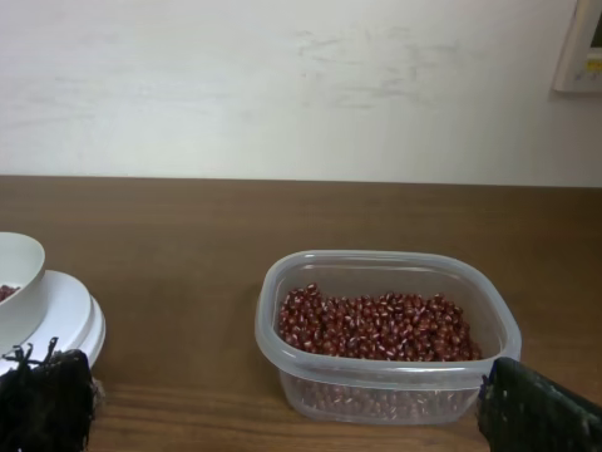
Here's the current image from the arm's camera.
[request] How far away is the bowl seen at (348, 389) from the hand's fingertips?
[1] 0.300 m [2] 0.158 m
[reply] 2
